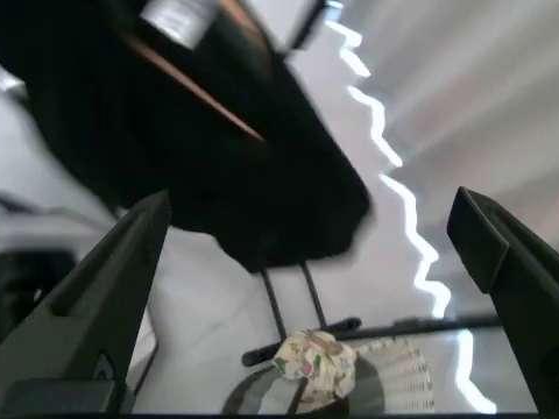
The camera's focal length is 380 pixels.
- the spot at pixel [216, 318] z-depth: 110.5 centimetres
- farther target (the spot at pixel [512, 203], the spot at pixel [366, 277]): the spot at pixel [366, 277]
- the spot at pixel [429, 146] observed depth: 129.4 centimetres
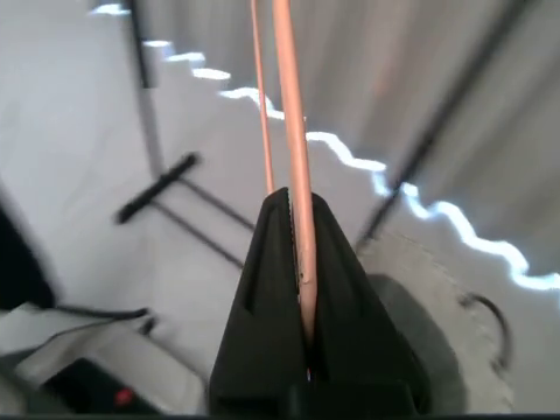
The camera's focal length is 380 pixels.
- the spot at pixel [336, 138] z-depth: 150.3 centimetres
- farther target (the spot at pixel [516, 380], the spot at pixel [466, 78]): the spot at pixel [516, 380]
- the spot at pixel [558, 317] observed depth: 135.4 centimetres
